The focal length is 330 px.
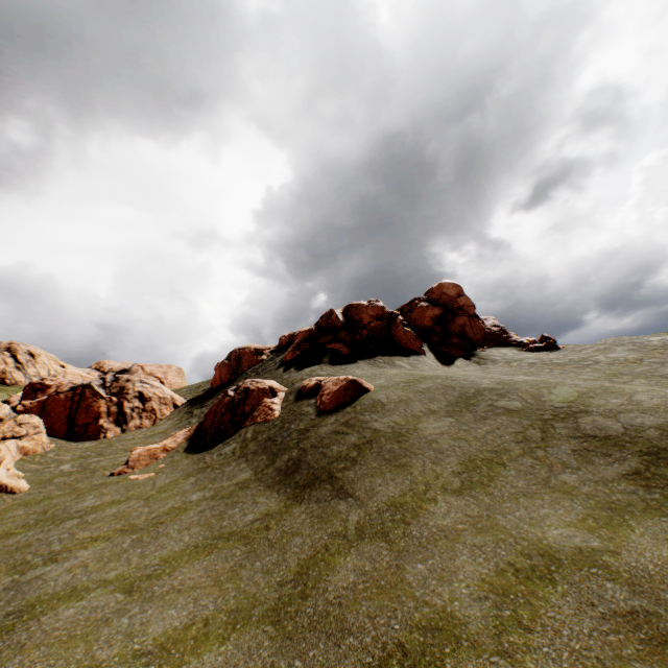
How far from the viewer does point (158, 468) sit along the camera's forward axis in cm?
1775

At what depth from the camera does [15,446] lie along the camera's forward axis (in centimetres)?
2038

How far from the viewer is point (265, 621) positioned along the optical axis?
7.04m

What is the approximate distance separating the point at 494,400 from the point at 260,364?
22130 mm

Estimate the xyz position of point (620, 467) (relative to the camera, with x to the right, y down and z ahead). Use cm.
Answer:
(857, 398, 999)

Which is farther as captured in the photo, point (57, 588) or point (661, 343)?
point (661, 343)

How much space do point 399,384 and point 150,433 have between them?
2066 centimetres

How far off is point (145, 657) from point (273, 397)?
47.9 feet

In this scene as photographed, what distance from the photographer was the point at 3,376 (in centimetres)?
4525

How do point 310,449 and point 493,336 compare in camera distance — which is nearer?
point 310,449

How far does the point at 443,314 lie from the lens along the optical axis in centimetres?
3400

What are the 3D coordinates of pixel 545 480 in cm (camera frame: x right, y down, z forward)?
(636, 441, 1005)

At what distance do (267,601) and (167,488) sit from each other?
369 inches

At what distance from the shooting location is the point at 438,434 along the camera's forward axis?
1295 cm

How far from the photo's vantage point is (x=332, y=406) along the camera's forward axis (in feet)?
53.9

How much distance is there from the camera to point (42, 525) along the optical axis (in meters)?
13.0

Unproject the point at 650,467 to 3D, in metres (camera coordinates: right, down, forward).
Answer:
(9.18, 3.86, 9.68)

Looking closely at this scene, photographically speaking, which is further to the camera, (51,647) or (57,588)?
(57,588)

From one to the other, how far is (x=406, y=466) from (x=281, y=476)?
4886mm

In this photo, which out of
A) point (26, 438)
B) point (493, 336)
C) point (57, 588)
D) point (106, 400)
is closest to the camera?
point (57, 588)

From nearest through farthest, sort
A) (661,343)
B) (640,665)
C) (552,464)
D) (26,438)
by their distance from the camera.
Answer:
(640,665) < (552,464) < (26,438) < (661,343)

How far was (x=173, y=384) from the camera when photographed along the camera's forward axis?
62.4 m

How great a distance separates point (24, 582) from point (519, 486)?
1448cm
